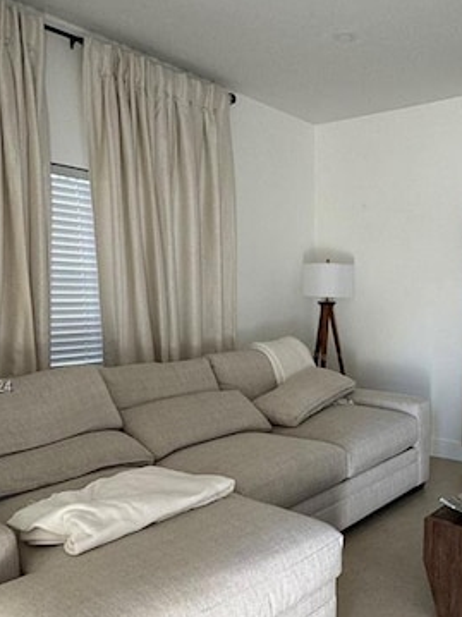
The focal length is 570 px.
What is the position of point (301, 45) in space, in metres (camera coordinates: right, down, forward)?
(0.43, -1.41, 3.33)

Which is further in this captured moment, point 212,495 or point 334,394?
point 334,394

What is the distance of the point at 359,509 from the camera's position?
2733 millimetres

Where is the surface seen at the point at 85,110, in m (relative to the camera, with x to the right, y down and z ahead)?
(-0.70, -0.98, 3.32)

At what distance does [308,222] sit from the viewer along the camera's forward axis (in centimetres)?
479

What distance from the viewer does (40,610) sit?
4.36ft

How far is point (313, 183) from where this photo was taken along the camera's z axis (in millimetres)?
4839

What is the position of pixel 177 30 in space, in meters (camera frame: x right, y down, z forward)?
(-0.22, -1.40, 3.27)

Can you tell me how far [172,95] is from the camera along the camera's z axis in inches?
145

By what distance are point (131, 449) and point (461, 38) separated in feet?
8.74

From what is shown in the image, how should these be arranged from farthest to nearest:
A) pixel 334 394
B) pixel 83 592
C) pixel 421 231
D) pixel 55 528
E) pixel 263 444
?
pixel 421 231
pixel 334 394
pixel 263 444
pixel 55 528
pixel 83 592

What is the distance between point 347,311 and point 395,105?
1.57 meters

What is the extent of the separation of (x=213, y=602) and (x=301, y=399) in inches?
72.4

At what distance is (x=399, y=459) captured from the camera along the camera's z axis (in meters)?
3.01

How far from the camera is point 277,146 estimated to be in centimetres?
449

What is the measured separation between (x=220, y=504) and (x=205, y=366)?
4.42 ft

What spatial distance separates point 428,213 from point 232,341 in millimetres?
1718

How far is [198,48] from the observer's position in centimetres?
349

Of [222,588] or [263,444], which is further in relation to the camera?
[263,444]

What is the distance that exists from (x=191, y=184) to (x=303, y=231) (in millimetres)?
1344

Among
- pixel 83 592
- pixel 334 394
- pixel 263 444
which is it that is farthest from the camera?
pixel 334 394

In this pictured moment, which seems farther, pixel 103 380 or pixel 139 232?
pixel 139 232

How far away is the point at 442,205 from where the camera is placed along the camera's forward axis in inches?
159
